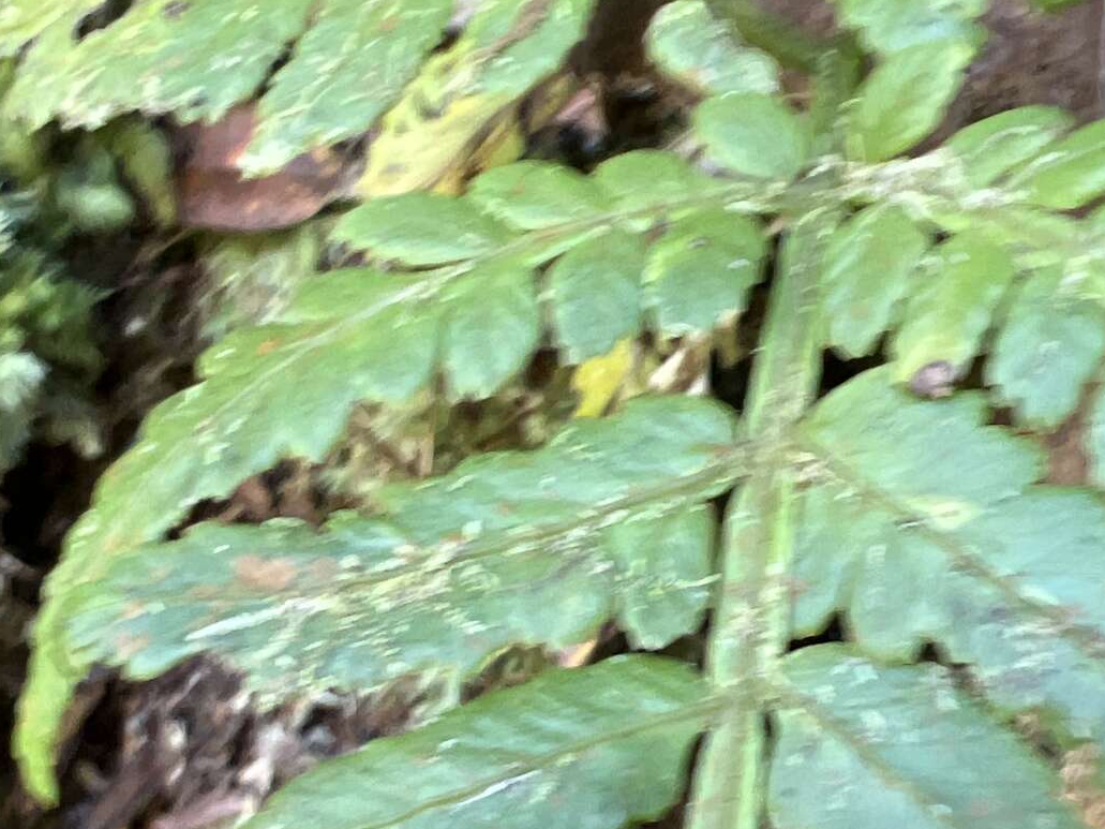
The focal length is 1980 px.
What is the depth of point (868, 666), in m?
0.176
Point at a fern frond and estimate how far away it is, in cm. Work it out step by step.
Location: (444, 563)
Opposite edges: (75, 649), (733, 477)
Apparent size = √((733 - 75)² + (649 - 477)²) = 680 px
True size ≈ 6.5 cm
Depth = focal length × true size / apparent size = 1980 × 6.5 / 680 = 18.9 cm
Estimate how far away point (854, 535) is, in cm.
18.4
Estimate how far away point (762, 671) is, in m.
0.180
